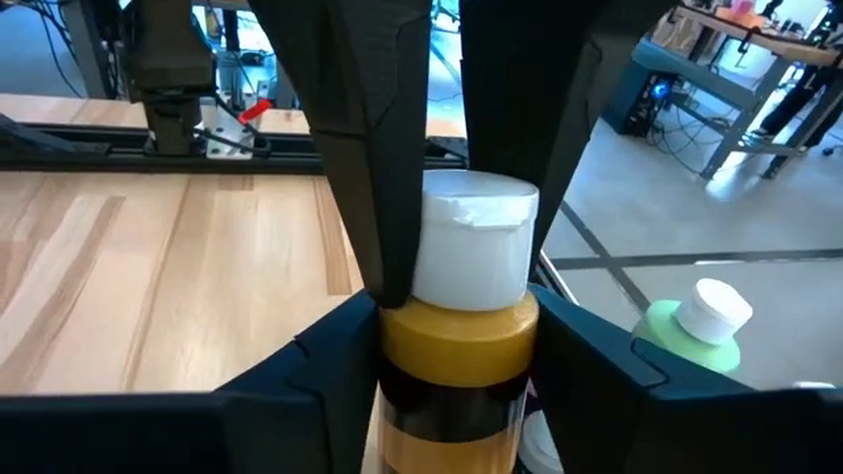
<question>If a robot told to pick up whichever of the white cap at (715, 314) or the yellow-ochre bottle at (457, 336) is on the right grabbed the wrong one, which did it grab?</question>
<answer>the yellow-ochre bottle</answer>
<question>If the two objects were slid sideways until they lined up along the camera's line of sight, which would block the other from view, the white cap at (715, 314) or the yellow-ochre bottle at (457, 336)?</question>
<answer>the yellow-ochre bottle</answer>
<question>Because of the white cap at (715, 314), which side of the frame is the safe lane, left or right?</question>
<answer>left</answer>
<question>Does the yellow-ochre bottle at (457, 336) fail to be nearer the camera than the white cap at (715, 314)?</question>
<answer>no</answer>
